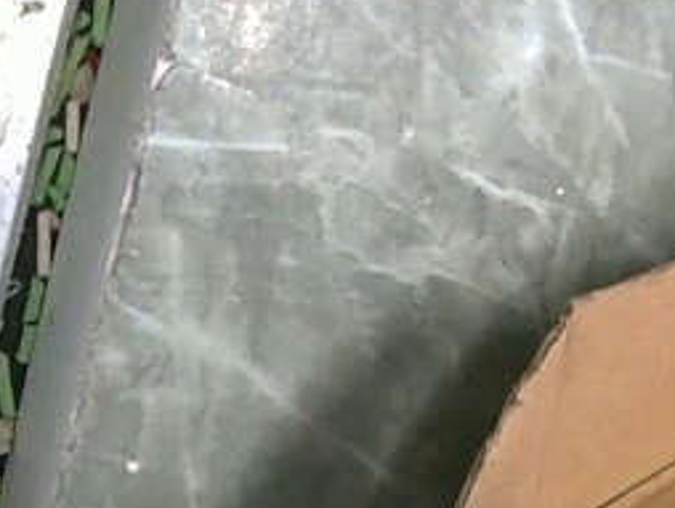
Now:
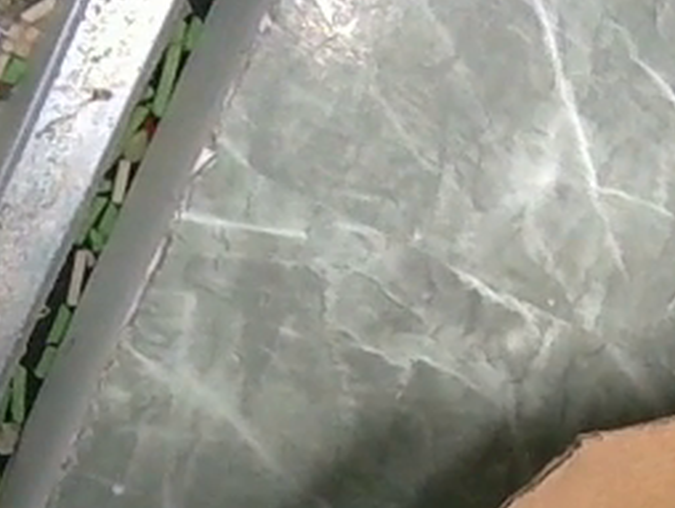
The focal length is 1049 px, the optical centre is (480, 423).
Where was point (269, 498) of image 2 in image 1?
[298, 450]
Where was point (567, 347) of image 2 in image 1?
[584, 238]
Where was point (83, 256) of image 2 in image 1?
[46, 218]
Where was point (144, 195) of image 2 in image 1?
[101, 134]
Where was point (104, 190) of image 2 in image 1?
[56, 138]
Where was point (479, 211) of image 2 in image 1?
[469, 97]
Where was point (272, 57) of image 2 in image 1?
out of view
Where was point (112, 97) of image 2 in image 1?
[45, 8]
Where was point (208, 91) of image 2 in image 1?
out of view
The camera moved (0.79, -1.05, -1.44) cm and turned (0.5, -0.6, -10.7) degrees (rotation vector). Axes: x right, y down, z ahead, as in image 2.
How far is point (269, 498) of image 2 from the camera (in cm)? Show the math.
In image 1: (298, 450)
Lens distortion: small
Without the rotation = (298, 450) rotated by (-0.5, 0.6, 10.7) degrees = (307, 426)
Disparity in y = 426 - 498 = -72 px
Pixels from centre = 426 - 423 = 3 px
Depth = (focal length * move down - pixels from centre * move ahead) / disparity = (1049 * (-1.05) - 3 * (-1.44)) / (-72) = (-1101.45 - (-4.32)) / (-72) = -1097.13 / (-72) = 15.2 cm
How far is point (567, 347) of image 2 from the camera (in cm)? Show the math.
In image 1: (584, 238)
Lens distortion: small
Without the rotation = (584, 238) rotated by (-0.5, 0.6, 10.7) degrees = (627, 271)
Disparity in y = 271 - 347 = -76 px
Pixels from centre = 271 - 423 = -152 px
Depth = (focal length * move down - pixels from centre * move ahead) / disparity = (1049 * (-1.05) - (-152) * (-1.44)) / (-76) = (-1101.45 - 218.88) / (-76) = -1320.33 / (-76) = 17.4 cm
